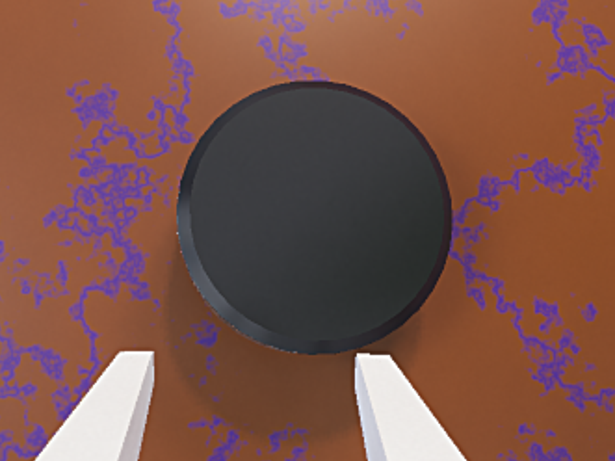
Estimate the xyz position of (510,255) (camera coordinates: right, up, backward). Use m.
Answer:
(0.071, -0.009, -0.262)

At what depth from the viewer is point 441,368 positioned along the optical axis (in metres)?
0.25

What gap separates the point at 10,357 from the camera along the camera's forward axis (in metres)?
0.23

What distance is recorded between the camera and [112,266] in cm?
24.3

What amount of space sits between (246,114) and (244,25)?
5.7 centimetres

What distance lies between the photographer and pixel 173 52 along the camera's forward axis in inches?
10.14

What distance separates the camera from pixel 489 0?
276mm

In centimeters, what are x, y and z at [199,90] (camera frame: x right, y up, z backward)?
(-3.8, 4.9, -25.7)

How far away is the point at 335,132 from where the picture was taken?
224 mm

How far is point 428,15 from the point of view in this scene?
27.2cm

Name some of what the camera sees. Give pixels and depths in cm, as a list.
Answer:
- can [314, 218]: 21.9 cm

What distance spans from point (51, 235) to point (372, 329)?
0.11m

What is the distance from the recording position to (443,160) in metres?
0.26
